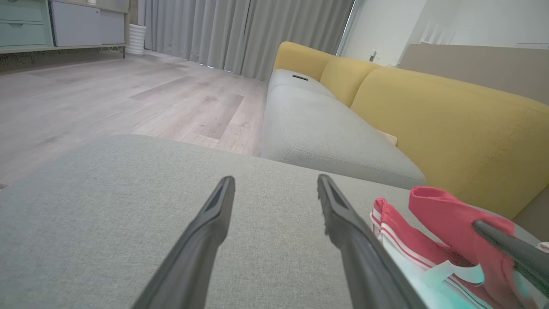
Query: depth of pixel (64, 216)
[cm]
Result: About 21.5 centimetres from the camera.
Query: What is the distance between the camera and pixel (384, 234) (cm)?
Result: 24.4 centimetres from the camera.
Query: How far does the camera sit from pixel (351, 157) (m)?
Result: It's 0.673 metres away.
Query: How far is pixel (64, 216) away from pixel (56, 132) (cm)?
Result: Just about 105.8 centimetres.
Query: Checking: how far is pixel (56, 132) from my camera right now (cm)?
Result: 91.3 centimetres, roughly.
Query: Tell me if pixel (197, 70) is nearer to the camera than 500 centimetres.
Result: yes
